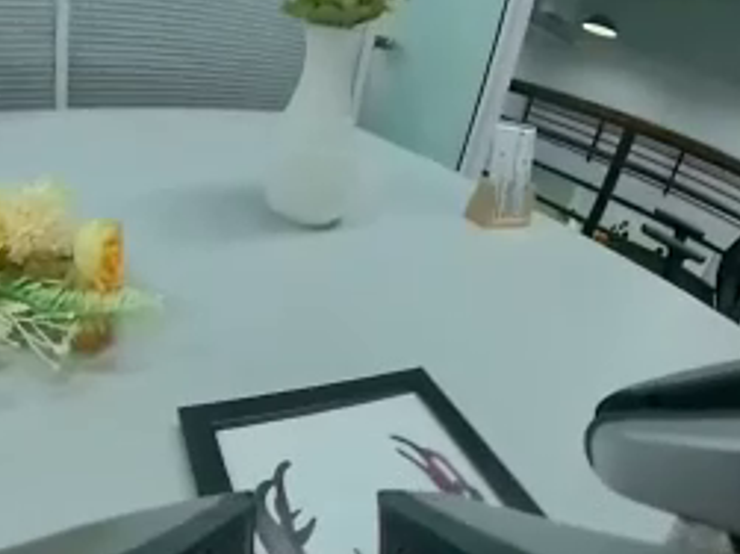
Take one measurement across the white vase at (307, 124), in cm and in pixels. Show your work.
Actual size ~ 7.5 cm
Edge pixels: (280, 121), (353, 130)
Size in the image = sqrt((353 - 280)**2 + (130 - 121)**2) = 74 px
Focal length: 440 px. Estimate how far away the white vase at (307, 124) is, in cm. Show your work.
Depth = focal length * actual size / size in the image = 440 * 7.5 / 74 = 44.6 cm
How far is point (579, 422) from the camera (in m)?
0.270
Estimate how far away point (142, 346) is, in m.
0.269
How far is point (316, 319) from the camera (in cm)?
33.0
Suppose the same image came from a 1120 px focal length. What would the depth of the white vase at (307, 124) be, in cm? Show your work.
Depth = focal length * actual size / size in the image = 1120 * 7.5 / 74 = 113.5 cm
